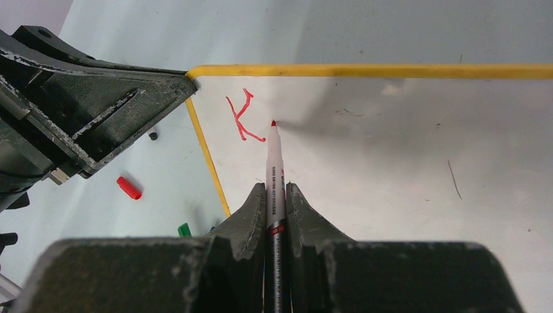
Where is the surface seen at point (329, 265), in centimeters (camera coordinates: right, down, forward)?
(0.7, 1.5, 3.9)

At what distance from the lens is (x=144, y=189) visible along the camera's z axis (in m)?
0.390

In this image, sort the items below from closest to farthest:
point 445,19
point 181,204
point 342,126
point 342,126, point 445,19, point 181,204

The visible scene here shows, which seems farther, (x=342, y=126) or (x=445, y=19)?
(x=445, y=19)

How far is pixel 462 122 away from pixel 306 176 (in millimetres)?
102

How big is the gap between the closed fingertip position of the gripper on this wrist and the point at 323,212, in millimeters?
84

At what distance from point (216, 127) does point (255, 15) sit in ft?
0.818

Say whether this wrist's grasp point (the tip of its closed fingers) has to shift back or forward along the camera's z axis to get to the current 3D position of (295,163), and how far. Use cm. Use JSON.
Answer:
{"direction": "forward", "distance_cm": 5.3}

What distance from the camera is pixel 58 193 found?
0.437 meters

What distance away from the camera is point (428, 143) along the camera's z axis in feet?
0.530

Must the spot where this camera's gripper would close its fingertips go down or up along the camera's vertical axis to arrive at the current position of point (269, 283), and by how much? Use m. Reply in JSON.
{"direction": "down", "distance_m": 0.024}

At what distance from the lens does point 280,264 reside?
0.319ft

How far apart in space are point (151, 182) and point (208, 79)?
25.8 cm

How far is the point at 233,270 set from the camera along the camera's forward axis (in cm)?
4.6

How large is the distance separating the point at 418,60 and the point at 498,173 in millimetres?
192

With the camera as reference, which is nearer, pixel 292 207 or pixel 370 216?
pixel 292 207

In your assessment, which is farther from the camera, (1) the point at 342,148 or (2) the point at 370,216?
(2) the point at 370,216

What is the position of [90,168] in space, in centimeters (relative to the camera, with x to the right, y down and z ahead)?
(-12.1, 0.7, 17.9)

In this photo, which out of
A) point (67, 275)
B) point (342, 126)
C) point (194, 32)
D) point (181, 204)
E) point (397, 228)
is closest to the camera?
point (67, 275)

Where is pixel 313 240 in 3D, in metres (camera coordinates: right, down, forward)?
(0.009, 0.022, 0.076)

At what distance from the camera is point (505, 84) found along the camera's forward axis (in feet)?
0.431

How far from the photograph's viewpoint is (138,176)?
396 mm

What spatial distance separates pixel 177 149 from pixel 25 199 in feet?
0.558

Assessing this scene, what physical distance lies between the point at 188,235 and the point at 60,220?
24.6cm

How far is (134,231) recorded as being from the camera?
1.257ft

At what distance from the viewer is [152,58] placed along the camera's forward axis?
426 mm

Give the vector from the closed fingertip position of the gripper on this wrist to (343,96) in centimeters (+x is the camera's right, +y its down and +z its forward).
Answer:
(3.8, -5.3, 1.2)
